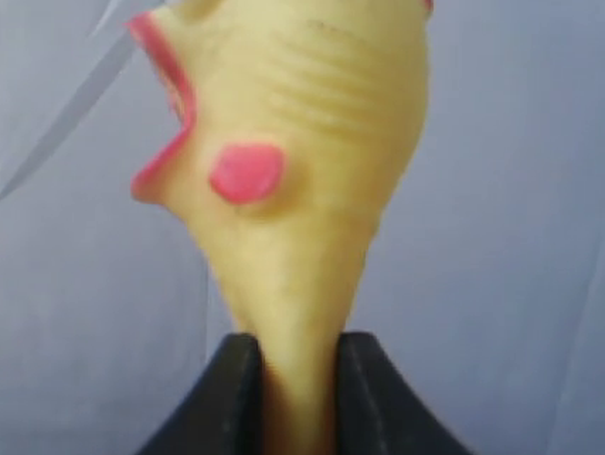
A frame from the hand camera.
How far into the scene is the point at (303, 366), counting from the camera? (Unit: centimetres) Somewhere near 10.8cm.
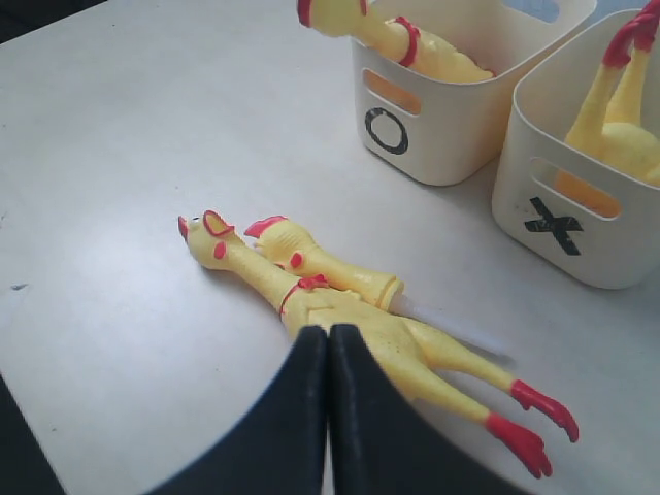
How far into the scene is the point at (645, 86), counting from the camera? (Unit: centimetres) Somewhere near 55.6cm.
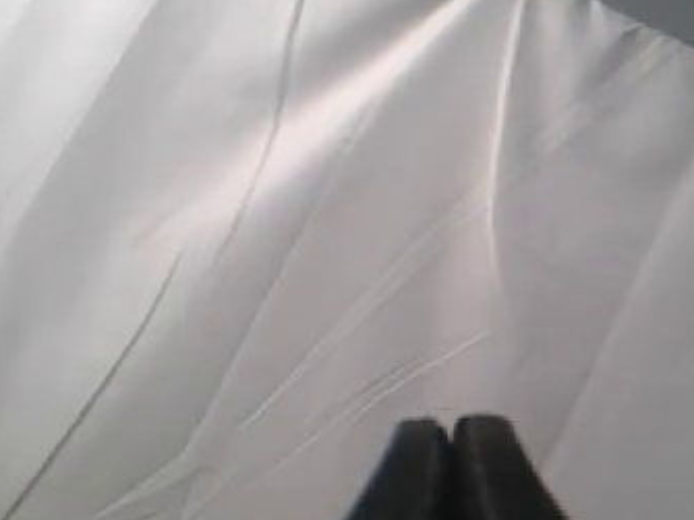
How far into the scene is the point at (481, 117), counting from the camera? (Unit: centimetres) Somewhere near 93.9cm.
